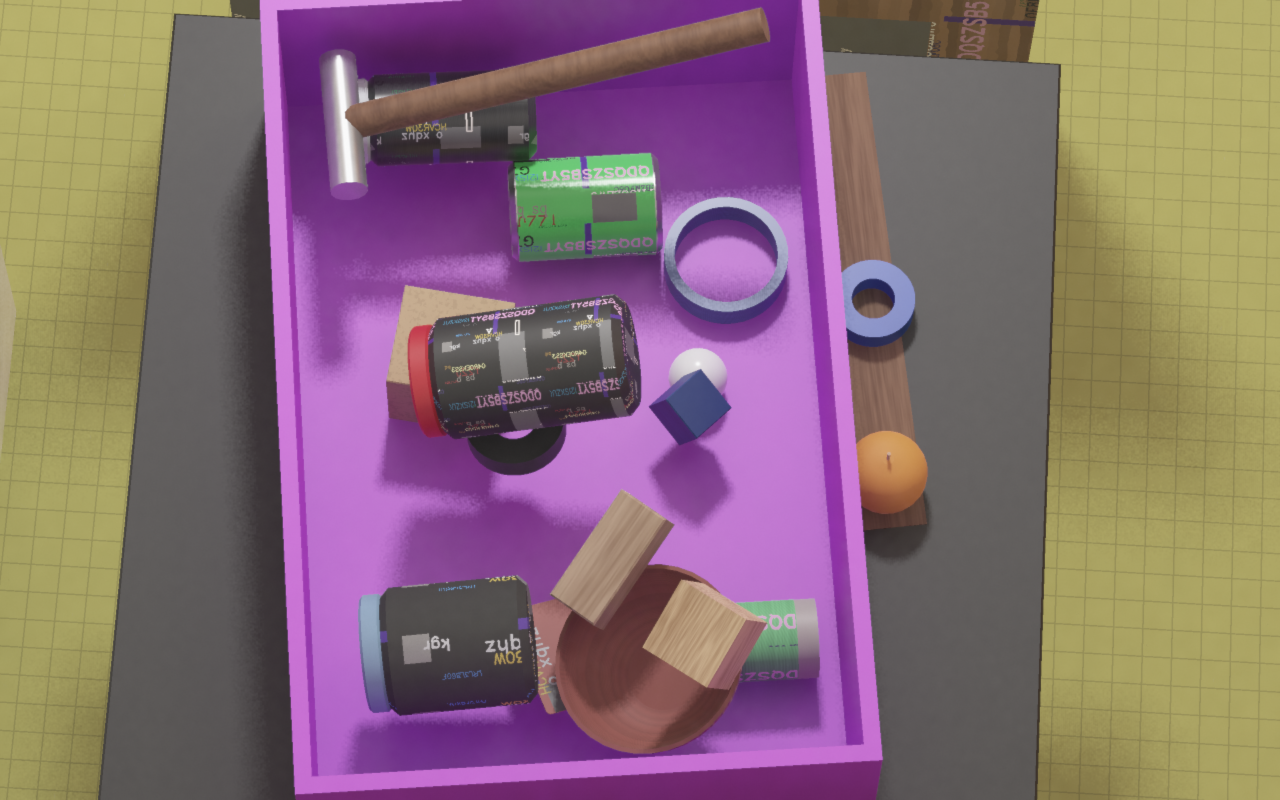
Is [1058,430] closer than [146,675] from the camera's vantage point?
No

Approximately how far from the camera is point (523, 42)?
4.102 metres

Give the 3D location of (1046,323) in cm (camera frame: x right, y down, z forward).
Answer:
(29.9, -5.6, 412.7)

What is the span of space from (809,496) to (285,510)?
0.413 metres

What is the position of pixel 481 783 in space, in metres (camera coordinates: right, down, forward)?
(-0.108, 0.260, 3.814)

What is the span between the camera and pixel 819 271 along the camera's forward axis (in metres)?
4.007

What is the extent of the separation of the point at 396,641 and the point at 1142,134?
1236 millimetres

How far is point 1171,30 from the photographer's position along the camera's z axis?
4921mm

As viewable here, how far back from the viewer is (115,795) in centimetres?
398.5

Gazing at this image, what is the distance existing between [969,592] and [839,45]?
889 mm

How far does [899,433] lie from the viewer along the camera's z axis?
405.0cm

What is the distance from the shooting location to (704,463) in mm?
4080

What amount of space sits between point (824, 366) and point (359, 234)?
37.7 centimetres

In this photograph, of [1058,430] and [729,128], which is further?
[1058,430]

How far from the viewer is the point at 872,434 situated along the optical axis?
4.047 metres

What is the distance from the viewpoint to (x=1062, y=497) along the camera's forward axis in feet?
15.615
